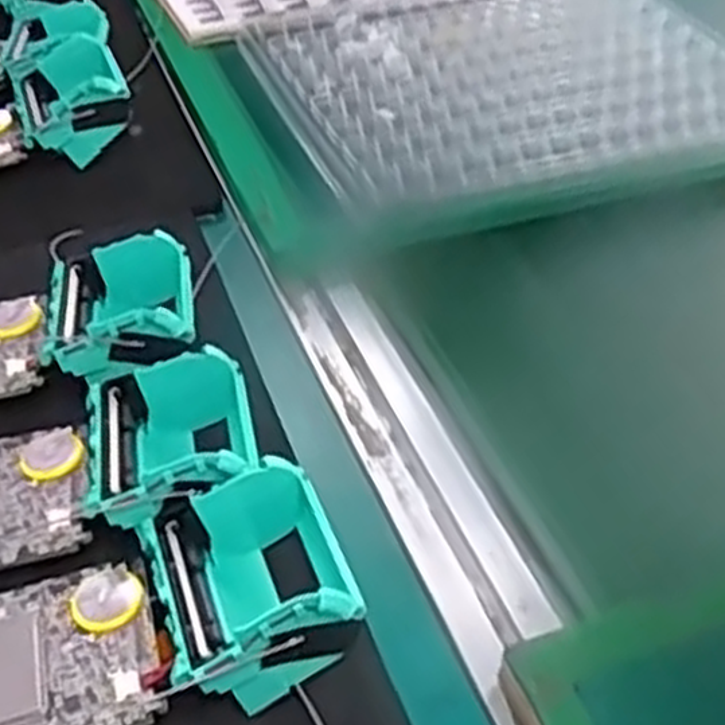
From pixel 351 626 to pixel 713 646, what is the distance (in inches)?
4.73

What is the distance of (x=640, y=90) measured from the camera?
615mm

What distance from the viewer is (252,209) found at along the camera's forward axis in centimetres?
55.3

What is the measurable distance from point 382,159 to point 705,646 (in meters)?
0.30

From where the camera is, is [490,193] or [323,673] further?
[490,193]

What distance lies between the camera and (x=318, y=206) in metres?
0.55

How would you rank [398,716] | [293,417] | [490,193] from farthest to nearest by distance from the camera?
[490,193] → [293,417] → [398,716]

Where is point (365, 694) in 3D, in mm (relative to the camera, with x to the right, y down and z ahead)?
(1, 105, 342)

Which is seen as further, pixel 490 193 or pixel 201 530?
pixel 490 193

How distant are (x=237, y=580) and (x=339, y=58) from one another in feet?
1.23

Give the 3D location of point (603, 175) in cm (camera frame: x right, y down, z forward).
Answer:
(13.2, -10.2, 57.2)

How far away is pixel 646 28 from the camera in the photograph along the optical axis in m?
0.67

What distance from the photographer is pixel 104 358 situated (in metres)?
0.43

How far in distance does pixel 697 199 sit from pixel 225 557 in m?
0.36

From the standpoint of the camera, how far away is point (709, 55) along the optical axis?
2.196 ft

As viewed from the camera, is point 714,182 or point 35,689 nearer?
point 35,689

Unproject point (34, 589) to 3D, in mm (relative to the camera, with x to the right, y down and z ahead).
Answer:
(-115, 79, 373)

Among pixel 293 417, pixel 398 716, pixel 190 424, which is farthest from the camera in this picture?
pixel 293 417

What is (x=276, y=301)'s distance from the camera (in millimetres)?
511

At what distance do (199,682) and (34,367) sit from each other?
6.99 inches

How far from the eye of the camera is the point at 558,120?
59.3cm

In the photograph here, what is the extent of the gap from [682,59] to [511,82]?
11.5 centimetres

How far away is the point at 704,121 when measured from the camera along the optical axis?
1.941ft
